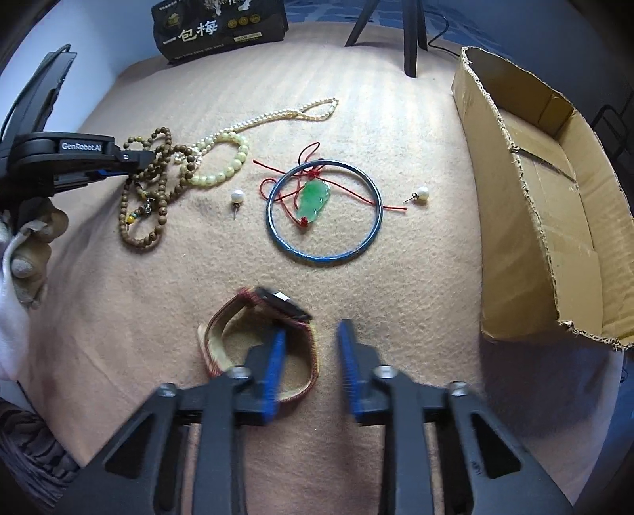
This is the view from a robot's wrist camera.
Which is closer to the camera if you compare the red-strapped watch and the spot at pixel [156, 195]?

The red-strapped watch is nearer.

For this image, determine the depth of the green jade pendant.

It's 14.5cm away.

